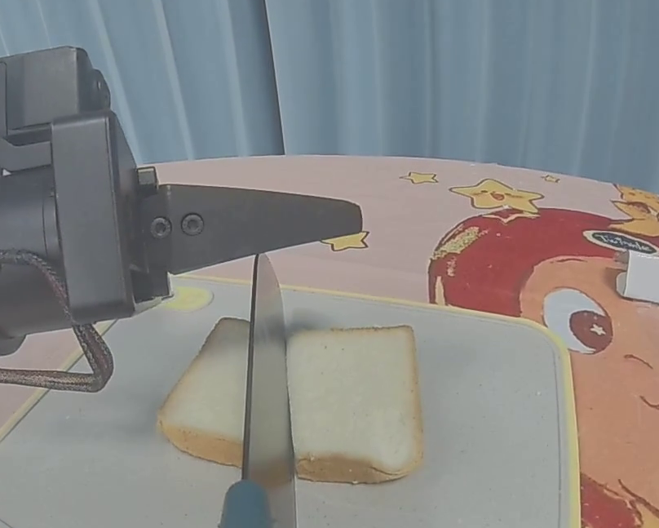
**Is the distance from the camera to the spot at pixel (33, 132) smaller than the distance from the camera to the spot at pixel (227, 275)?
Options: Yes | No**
Yes

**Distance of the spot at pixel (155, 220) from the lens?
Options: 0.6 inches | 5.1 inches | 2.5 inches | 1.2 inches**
5.1 inches

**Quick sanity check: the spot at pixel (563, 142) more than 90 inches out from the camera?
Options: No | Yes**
No

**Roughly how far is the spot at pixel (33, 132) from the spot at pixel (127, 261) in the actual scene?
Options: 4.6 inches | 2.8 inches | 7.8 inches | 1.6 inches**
2.8 inches

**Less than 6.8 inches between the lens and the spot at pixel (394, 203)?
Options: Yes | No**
No

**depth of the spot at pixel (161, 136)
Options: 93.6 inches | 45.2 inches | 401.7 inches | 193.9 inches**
45.2 inches

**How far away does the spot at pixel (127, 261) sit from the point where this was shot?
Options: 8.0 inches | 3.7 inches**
3.7 inches

